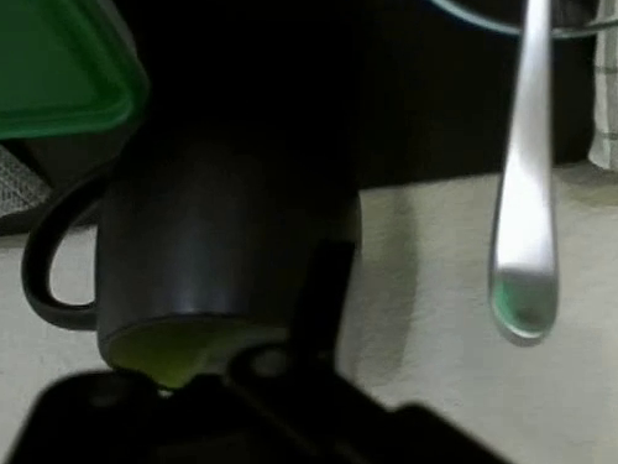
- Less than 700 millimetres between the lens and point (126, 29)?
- Yes.
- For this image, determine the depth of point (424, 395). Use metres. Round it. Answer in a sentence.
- From the lens, point (424, 395) is about 0.40 metres away.
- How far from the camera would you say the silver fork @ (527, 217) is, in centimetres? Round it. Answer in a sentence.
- The z-distance from the camera to the silver fork @ (527, 217) is 17 centimetres.
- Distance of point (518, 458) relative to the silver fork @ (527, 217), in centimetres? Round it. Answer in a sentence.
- The vector from the silver fork @ (527, 217) to point (518, 458) has a length of 23 centimetres.
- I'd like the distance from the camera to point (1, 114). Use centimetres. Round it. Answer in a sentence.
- Relative to the camera, point (1, 114) sits at a depth of 35 centimetres.
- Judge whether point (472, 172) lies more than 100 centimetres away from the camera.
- No.
